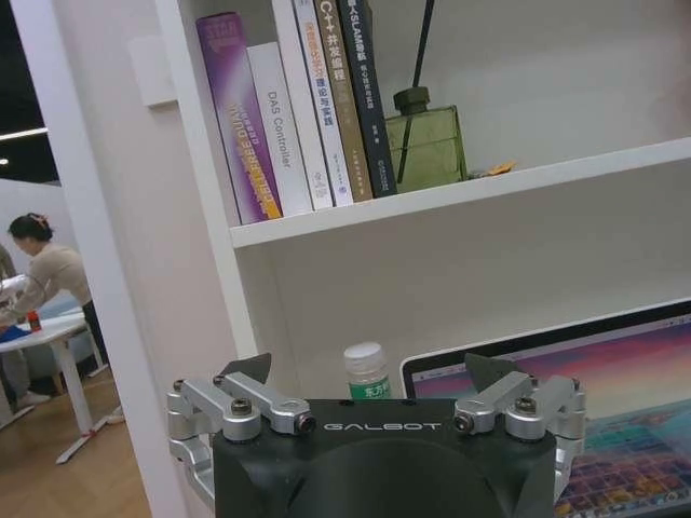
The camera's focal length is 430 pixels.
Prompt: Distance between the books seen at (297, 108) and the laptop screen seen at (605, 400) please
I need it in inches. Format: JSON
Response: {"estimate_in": 15.0}

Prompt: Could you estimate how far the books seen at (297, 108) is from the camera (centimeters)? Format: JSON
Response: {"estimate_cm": 41.1}

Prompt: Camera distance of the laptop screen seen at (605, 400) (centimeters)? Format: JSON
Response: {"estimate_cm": 35.3}

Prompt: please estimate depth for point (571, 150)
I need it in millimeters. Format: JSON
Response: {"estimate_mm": 625}

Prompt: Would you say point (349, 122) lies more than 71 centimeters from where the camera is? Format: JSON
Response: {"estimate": false}

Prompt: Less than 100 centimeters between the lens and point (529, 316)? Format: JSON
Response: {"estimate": true}

